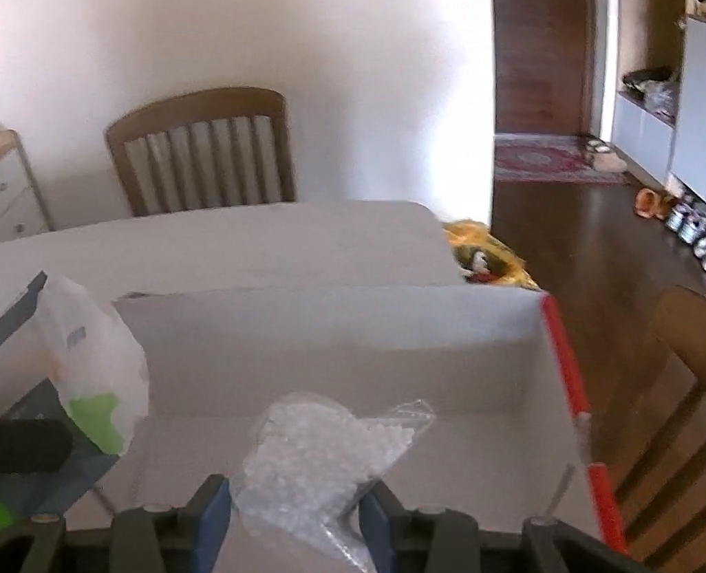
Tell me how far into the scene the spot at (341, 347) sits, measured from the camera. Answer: 323 millimetres
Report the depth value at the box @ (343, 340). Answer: 320 millimetres
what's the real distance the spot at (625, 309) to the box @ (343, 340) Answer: 1649 millimetres
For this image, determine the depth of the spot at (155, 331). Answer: 322 millimetres
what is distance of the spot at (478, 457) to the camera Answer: 321 millimetres
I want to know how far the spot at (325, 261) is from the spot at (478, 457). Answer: 275 millimetres
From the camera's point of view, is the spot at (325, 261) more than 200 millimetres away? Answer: yes
